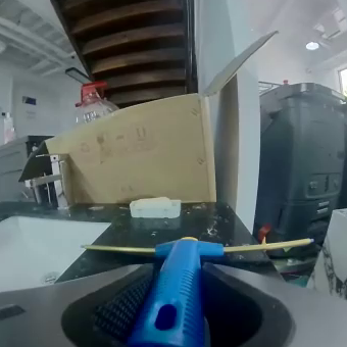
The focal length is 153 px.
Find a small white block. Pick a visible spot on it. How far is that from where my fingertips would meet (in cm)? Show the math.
Where the fingertips would meet: at (168, 260), depth ≈ 10.7 cm
Small white block: at (155, 207), depth ≈ 35.6 cm
Ahead = object depth − fingertip depth = 35.6 − 10.7 = 24.9 cm
Right of the fingertips ≈ -4.6 cm
Down from the fingertips ≈ -0.8 cm
Total distance = √(ahead² + right² + down²) = √(24.9² + (-4.6)² + (-0.8)²) = 25.3 cm
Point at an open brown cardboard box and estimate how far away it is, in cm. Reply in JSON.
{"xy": [136, 162], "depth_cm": 41.3}
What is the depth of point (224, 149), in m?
0.74
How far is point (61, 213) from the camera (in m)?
0.39
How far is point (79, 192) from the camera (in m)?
0.47
